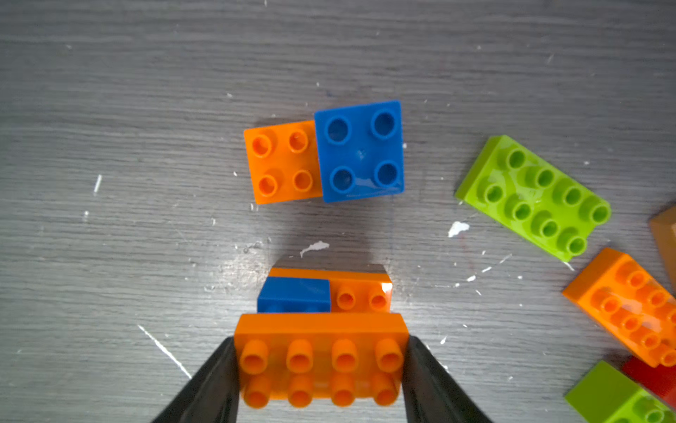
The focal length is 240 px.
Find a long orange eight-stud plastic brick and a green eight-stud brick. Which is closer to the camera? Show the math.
Long orange eight-stud plastic brick: pixel (321, 361), depth ≈ 8.4 cm
Green eight-stud brick: pixel (533, 198), depth ≈ 10.7 cm
Depths: 8.4 < 10.7
Closer to the camera: long orange eight-stud plastic brick
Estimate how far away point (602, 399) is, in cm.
12.9
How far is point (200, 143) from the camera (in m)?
0.112
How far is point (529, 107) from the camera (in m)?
0.109
